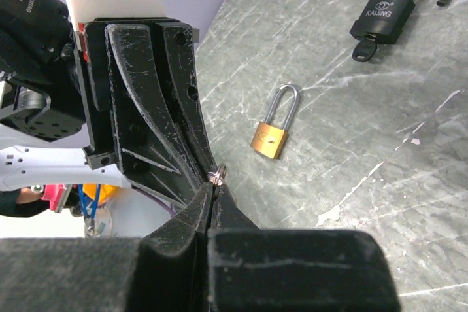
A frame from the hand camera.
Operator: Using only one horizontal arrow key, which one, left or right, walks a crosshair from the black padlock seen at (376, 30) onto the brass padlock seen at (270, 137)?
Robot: left
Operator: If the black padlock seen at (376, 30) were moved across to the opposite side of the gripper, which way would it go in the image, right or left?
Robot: left
